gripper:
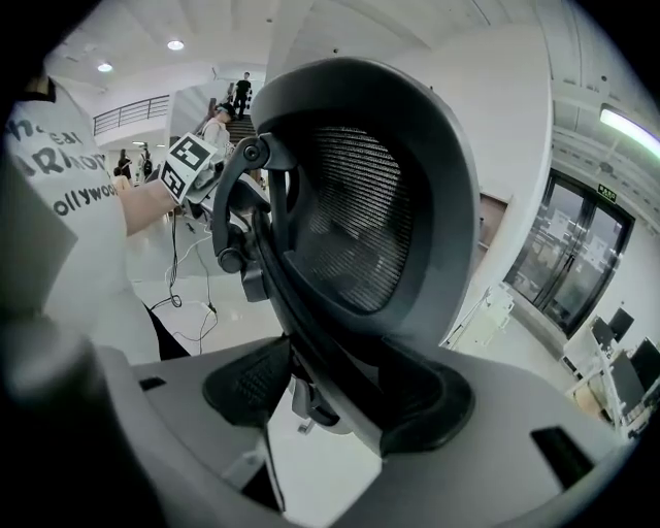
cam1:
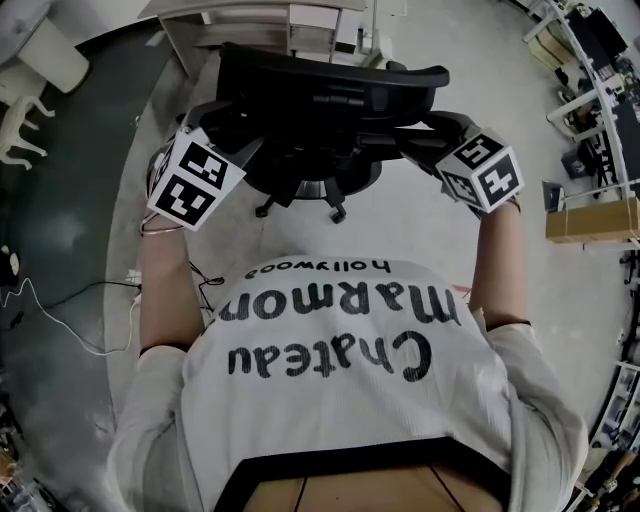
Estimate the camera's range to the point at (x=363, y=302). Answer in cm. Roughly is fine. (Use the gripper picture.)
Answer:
11
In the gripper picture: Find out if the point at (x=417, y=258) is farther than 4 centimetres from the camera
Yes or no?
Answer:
Yes
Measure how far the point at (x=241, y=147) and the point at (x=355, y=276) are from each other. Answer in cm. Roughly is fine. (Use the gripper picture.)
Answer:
17
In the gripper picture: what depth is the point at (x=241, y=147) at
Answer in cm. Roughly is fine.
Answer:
12
